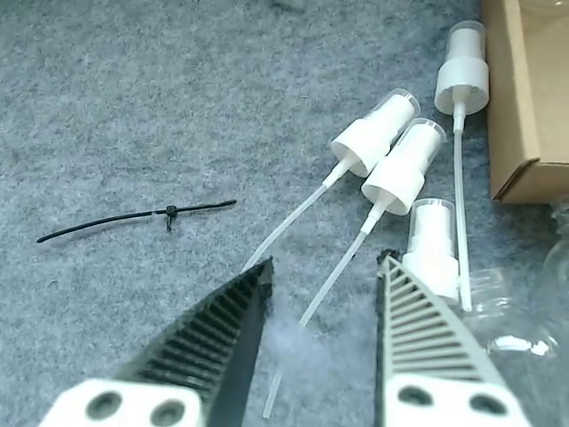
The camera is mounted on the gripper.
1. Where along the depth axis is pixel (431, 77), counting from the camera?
about 20.4 centimetres
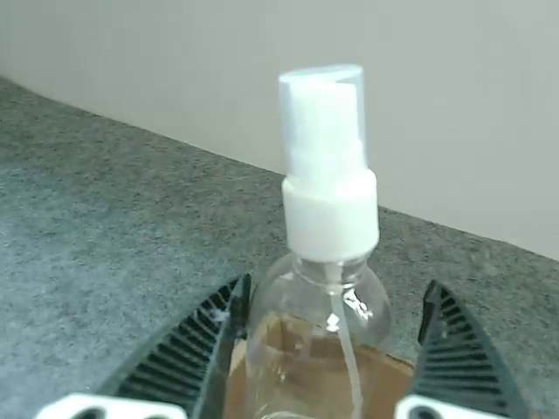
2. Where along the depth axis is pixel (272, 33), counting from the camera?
about 28.8 centimetres
